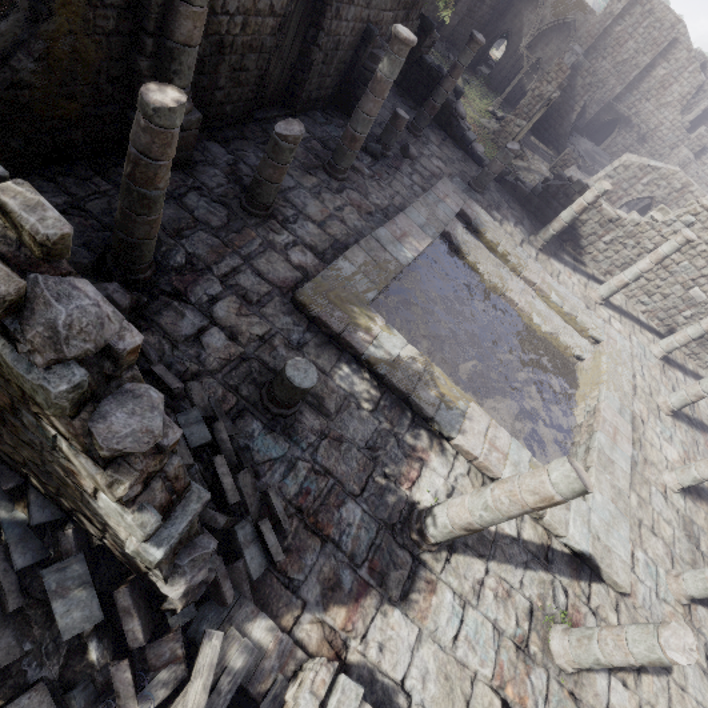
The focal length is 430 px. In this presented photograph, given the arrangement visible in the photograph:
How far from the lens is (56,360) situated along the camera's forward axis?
2.74 m

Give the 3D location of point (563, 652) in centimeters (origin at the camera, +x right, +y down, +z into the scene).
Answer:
(373, 527, 761)

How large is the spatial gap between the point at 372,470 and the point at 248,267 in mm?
4794

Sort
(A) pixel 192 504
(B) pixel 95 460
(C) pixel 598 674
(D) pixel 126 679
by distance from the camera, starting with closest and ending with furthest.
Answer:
(B) pixel 95 460 → (A) pixel 192 504 → (D) pixel 126 679 → (C) pixel 598 674

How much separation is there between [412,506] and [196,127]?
28.4ft

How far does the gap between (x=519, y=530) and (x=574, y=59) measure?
121 ft

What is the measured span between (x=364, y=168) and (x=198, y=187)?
5.96 metres

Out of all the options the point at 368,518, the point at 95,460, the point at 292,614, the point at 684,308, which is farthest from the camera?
the point at 684,308

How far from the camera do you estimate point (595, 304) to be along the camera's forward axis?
17.1 m

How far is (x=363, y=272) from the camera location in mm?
10112

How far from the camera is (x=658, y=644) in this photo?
6.39 metres

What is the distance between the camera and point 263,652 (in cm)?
555

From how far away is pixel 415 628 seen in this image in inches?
266

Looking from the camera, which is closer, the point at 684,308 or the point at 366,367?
the point at 366,367

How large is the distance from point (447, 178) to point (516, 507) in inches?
555

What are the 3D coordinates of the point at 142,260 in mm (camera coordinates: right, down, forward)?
(-3460, -1548, 7128)

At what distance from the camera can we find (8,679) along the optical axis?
4358 mm

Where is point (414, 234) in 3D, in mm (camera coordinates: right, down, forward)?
(1749, -3468, 12051)

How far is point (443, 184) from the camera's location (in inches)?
597

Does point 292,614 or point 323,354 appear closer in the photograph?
point 292,614

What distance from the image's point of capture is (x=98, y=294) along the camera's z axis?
2.94 meters

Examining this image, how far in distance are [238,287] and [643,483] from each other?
12.3 metres

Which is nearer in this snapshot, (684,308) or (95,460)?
(95,460)
